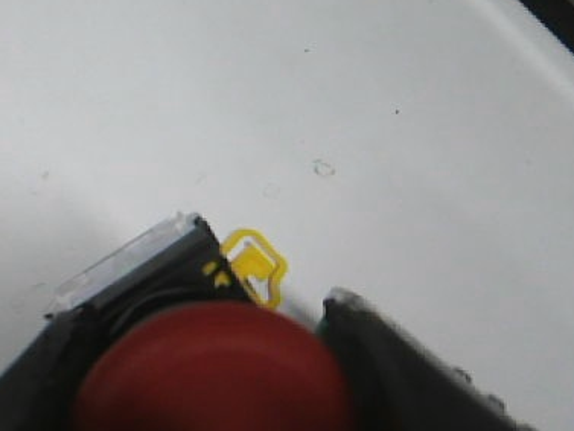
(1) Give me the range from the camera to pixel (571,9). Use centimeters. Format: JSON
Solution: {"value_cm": 33.4}
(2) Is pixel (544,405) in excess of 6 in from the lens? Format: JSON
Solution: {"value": true}
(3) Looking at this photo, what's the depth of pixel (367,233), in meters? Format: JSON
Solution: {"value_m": 0.294}
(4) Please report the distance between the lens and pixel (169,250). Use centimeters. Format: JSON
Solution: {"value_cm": 15.5}
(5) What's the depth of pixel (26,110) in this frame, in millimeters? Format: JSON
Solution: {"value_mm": 252}
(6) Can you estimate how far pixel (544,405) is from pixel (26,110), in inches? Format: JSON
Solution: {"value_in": 9.1}
